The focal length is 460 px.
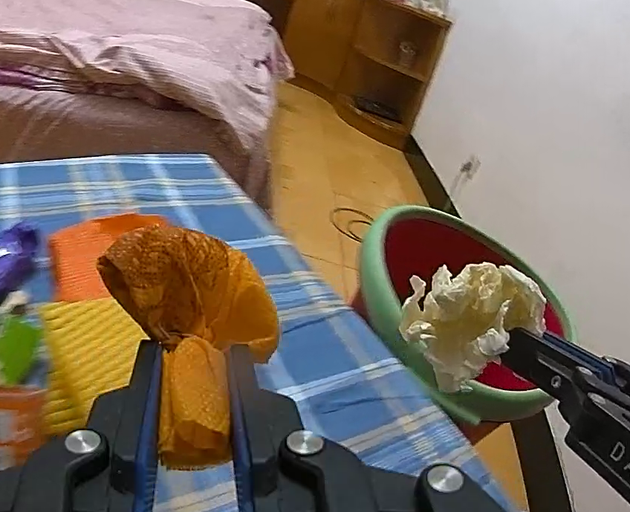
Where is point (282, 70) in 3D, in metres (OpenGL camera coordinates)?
(-0.139, 0.978, -2.295)

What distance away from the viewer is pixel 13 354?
0.20 metres

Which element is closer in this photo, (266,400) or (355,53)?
(266,400)

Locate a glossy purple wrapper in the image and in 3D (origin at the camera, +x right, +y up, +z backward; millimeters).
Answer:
[5, 260], at (-197, -4, -246)

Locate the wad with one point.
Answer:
[473, 318]

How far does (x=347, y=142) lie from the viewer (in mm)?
2422

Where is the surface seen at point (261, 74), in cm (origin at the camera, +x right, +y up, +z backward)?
(-12.6, 47.3, -112.9)

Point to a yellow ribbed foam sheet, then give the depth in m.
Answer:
(86, 363), 0.197 m

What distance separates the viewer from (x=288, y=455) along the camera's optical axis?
2.87 inches

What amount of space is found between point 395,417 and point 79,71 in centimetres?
85.6

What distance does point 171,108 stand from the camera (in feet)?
2.70

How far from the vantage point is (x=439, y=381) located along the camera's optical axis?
0.666 ft

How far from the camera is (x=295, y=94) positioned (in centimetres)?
287.0

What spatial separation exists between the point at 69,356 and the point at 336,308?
0.21 metres

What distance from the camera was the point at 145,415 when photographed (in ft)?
0.26

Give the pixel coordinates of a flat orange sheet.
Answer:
(86, 260)

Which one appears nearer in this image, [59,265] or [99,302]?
[99,302]

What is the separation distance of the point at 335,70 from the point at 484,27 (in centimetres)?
126.6

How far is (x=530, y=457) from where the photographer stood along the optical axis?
3.281 ft

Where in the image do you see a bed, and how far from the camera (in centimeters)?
(21, 59), 75.9 centimeters

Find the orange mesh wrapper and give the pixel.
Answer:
[190,310]

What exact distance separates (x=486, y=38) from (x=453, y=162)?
58.5cm

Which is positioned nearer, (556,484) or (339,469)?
(339,469)
